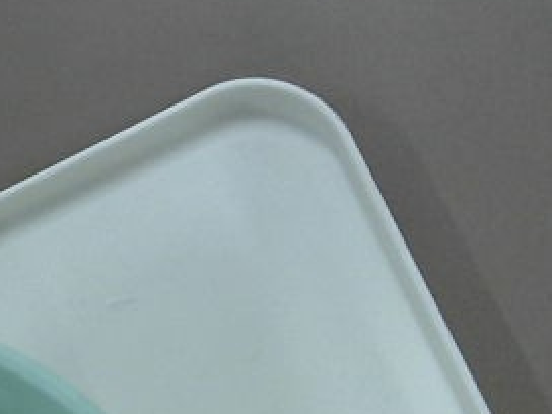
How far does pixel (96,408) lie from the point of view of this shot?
approx. 12 in
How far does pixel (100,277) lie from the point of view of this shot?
approx. 12 in
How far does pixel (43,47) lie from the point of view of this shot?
approx. 13 in
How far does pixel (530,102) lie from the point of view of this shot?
approx. 12 in
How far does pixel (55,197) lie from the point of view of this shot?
approx. 12 in
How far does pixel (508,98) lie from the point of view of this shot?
approx. 12 in
